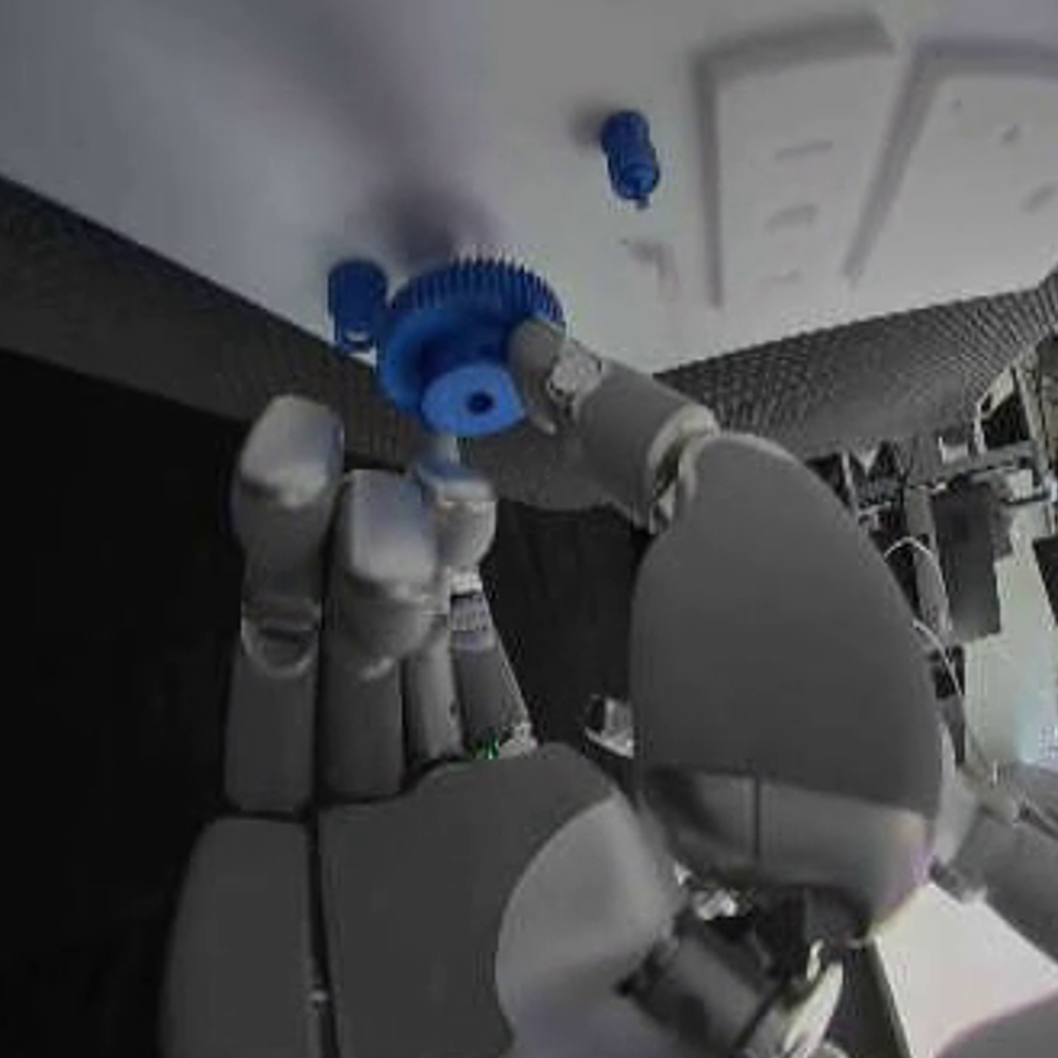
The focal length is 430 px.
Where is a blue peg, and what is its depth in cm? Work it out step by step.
Position in the image: (628, 152)
Endpoints: (618, 110), (642, 207)
Span in pixels = sqrt((642 - 618)**2 + (207 - 110)**2) = 100 px
True span ~ 2.3 cm
Depth = focal length * true span / span in pixels = 430 * 2.3 / 100 = 9.9 cm
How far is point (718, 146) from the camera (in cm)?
9.8
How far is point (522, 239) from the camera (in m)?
0.14
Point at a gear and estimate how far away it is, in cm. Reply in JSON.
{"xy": [471, 345], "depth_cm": 11.9}
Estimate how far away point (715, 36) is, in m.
0.07
